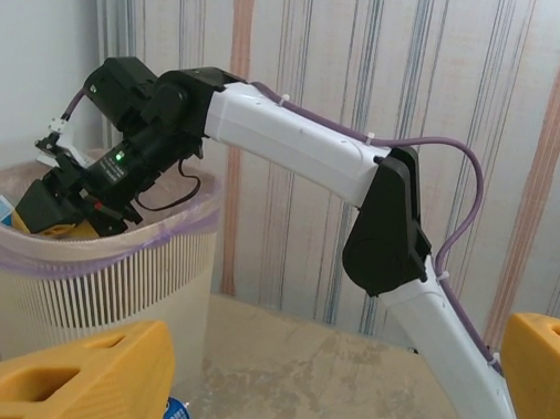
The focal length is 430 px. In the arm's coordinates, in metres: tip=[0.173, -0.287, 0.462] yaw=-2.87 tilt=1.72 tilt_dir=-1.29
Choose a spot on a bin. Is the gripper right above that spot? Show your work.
Bin: at (91, 269)
Where the gripper would land: below the image
Gap right in the image ≈ -0.214 m
Gap up in the image ≈ 0.288 m
Image right, in the arm's axes = (cos(yaw), sin(yaw)) = (cos(-2.87), sin(-2.87)) = (-0.963, -0.268)
Image up, in the arm's axes = (-sin(yaw), cos(yaw)) = (0.268, -0.963)
Move = gap right * image right + gap up * image up = -0.214 * (-0.963, -0.268) + 0.288 * (0.268, -0.963) = (0.283, -0.220) m
Goal = tip + move = (0.173, -0.287) + (0.283, -0.220) = (0.456, -0.507) m
Length of the move = sqrt(0.283^2 + (-0.220)^2) = 0.358 m
Lined up (within 0.02 m)? 0.358 >= 0.02, so no
